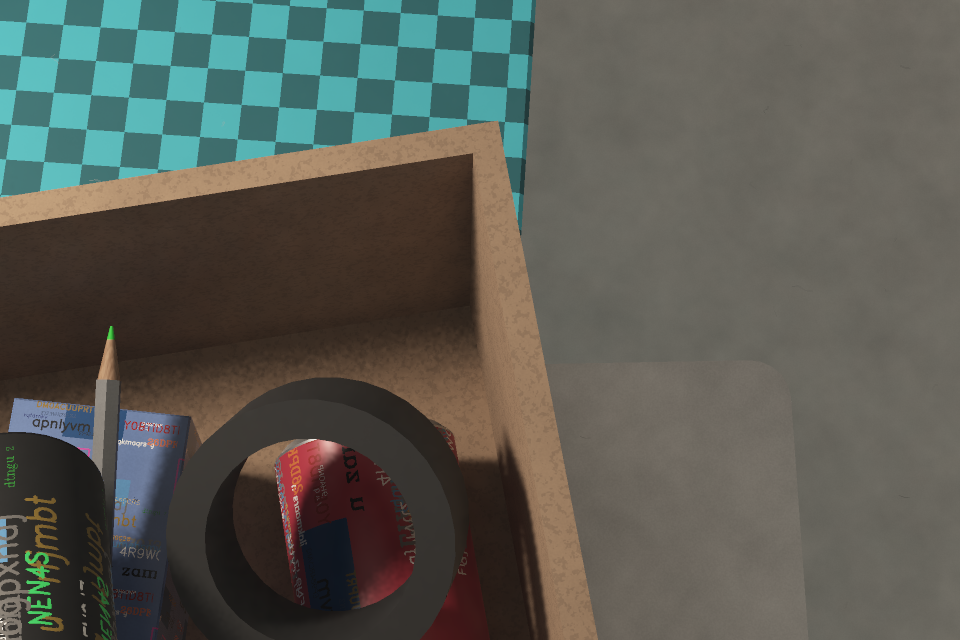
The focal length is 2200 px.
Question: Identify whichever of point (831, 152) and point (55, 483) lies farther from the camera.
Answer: Point (831, 152)

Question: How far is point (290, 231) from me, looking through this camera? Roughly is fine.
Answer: 0.84 metres

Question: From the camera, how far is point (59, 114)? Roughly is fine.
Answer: 0.99 metres

